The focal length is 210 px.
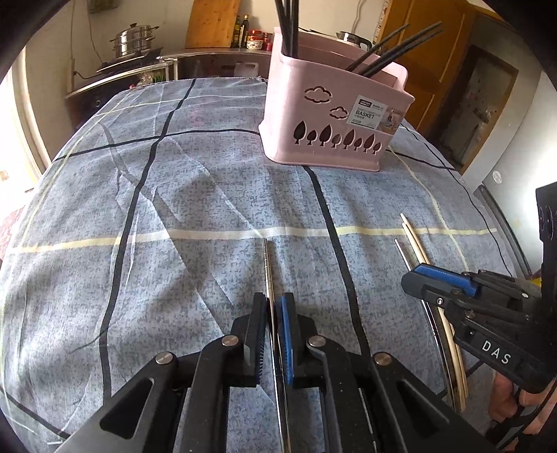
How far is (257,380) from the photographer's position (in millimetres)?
67

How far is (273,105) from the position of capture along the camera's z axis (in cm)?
18.6

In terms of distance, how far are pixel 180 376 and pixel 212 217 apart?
115 mm

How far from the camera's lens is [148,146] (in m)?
0.194

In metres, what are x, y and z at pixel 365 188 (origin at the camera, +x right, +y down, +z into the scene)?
(0.094, -0.058, 0.206)

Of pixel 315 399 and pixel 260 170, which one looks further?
pixel 260 170

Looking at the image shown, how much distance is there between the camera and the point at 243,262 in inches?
5.45

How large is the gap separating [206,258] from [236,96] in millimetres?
322

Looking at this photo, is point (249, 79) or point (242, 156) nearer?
point (242, 156)

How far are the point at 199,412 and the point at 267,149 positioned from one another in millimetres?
226

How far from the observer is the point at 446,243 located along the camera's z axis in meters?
0.186

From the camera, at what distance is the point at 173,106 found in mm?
266

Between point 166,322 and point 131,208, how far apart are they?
100 mm

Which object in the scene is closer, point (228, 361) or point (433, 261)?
point (228, 361)

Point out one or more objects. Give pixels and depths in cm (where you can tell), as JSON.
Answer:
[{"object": "cutting board", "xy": [212, 21]}, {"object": "metal chopstick", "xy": [267, 264], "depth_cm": 14.1}, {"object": "steel pot", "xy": [134, 38]}]

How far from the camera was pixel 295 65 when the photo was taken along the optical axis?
0.127 metres

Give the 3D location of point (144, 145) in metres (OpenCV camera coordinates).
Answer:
(-0.152, -0.114, 0.195)

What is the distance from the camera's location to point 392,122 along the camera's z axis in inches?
7.09
